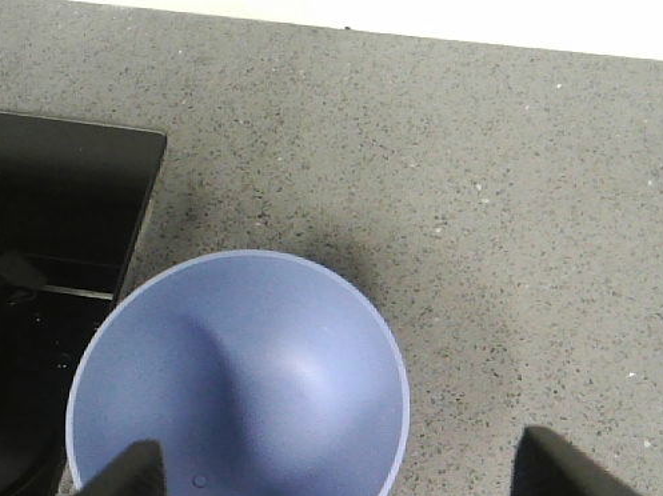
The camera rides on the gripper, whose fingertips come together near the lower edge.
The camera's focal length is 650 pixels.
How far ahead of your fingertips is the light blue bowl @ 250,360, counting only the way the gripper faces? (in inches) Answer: 8.8 inches
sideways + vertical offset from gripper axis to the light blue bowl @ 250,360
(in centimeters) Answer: left 4.8 centimeters and down 8.2 centimeters
